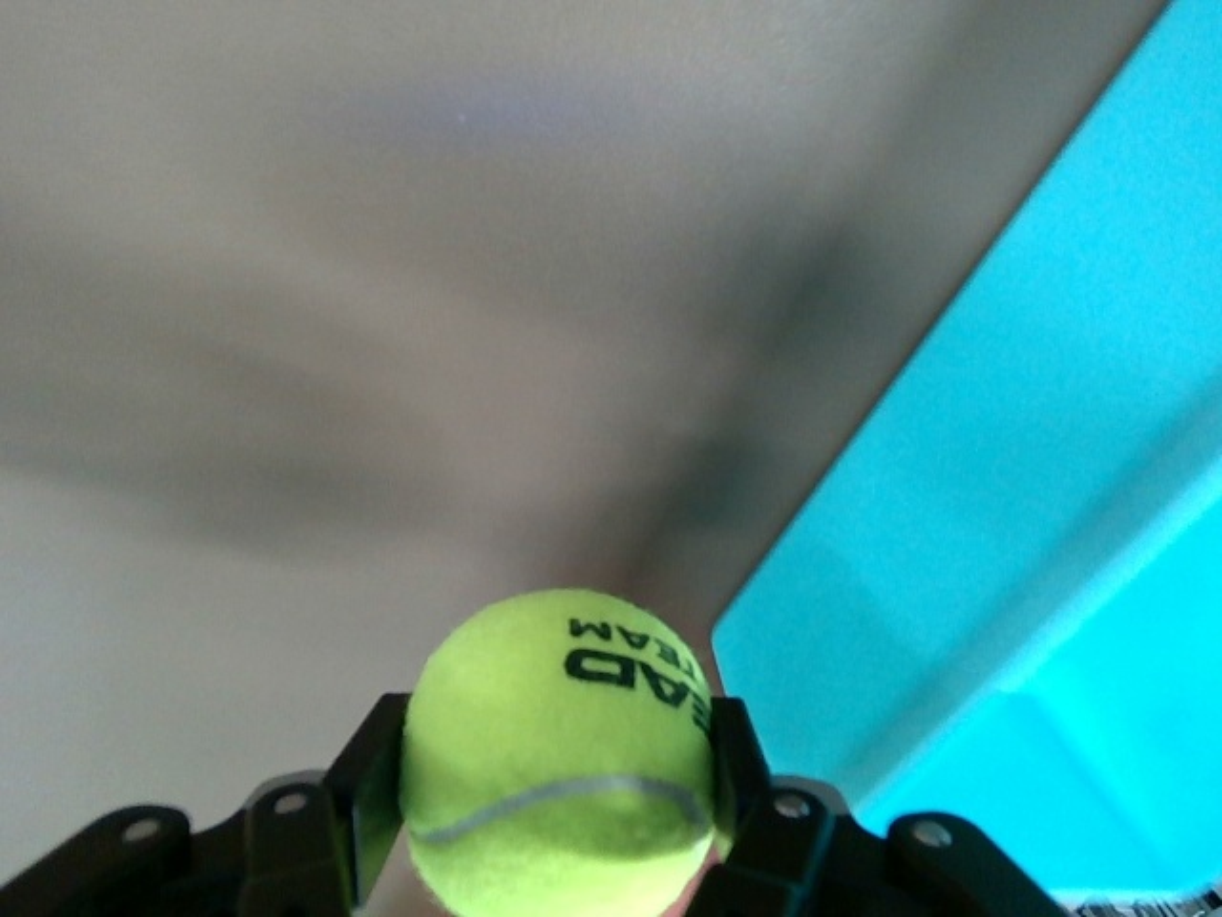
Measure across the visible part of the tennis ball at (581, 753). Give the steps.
Actual size ≈ 5.6 cm
Endpoints: (401, 753), (711, 753)
Apparent size = 711 − 401 = 310 px
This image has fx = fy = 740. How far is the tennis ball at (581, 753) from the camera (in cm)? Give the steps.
Depth = focal length × actual size / apparent size = 740 × 5.6 / 310 = 13.4 cm
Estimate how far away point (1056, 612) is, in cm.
14.3
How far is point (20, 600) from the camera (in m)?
0.210
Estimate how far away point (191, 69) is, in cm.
14.0
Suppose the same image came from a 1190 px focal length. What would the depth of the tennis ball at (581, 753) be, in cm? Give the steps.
Depth = focal length × actual size / apparent size = 1190 × 5.6 / 310 = 21.5 cm
